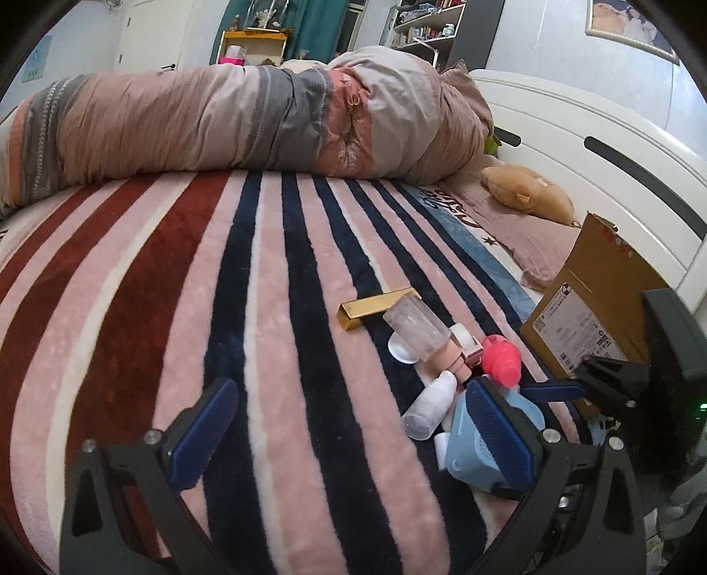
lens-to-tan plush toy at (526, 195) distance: 0.471m
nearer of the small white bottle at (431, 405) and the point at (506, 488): the point at (506, 488)
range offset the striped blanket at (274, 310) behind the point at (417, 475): 0.081m
